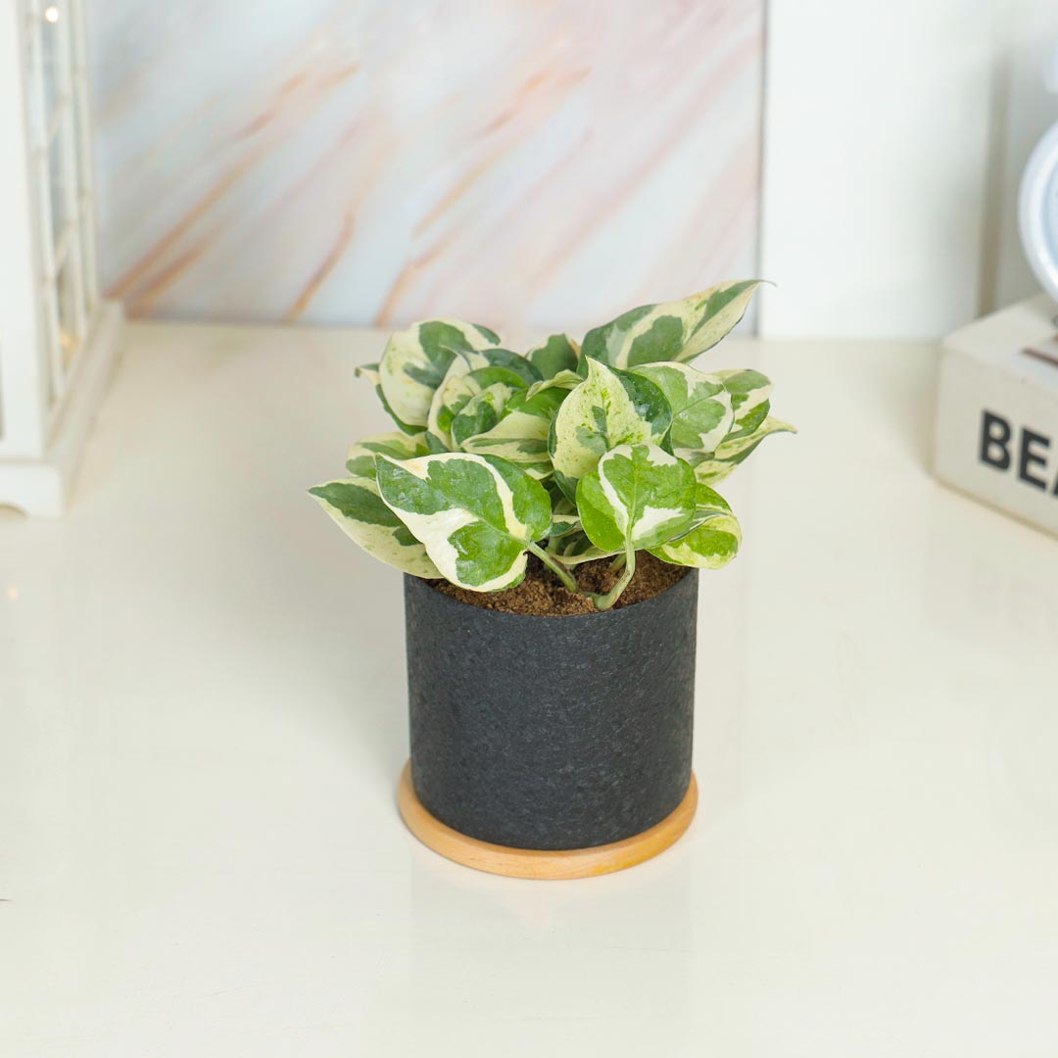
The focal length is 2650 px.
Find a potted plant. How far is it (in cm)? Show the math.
Position in the image: (554, 573)
Endpoints: (529, 874), (571, 341)
Apparent size = √((571 - 529)² + (874 - 341)²) = 535 px
True size ≈ 20.5 cm
Depth = focal length × true size / apparent size = 2650 × 20.5 / 535 = 101.5 cm
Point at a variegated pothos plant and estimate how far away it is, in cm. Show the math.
Position in the image: (554, 450)
Endpoints: (313, 492), (766, 408)
Apparent size = √((766 - 313)² + (492 - 408)²) = 461 px
True size ≈ 17.3 cm
Depth = focal length × true size / apparent size = 2650 × 17.3 / 461 = 99.4 cm
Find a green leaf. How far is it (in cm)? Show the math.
Position in the image: (670, 328)
Endpoints: (585, 356), (758, 286)
Apparent size = √((758 - 585)² + (356 - 286)²) = 187 px
True size ≈ 7.3 cm
Depth = focal length × true size / apparent size = 2650 × 7.3 / 187 = 103.4 cm
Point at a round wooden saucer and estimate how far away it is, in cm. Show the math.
Position in the image: (534, 856)
Endpoints: (408, 827), (672, 843)
Apparent size = √((672 - 408)² + (843 - 827)²) = 264 px
True size ≈ 10.5 cm
Depth = focal length × true size / apparent size = 2650 × 10.5 / 264 = 105.4 cm
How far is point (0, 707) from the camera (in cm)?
118.2
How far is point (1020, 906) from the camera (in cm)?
104.3
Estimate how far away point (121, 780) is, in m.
1.13
